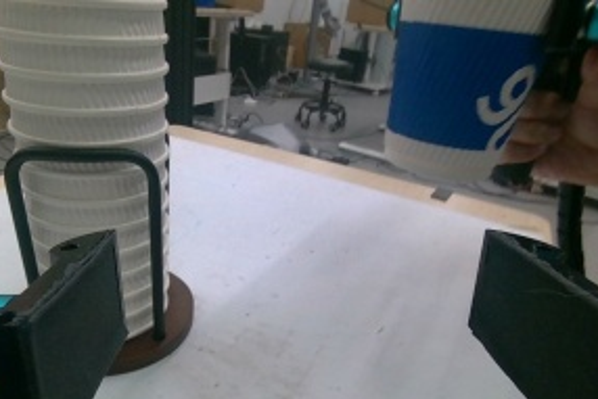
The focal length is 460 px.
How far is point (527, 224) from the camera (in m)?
0.531
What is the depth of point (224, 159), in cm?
60.8
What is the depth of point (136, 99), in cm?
20.8
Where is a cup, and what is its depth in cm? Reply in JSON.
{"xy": [471, 40], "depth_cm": 19.2}
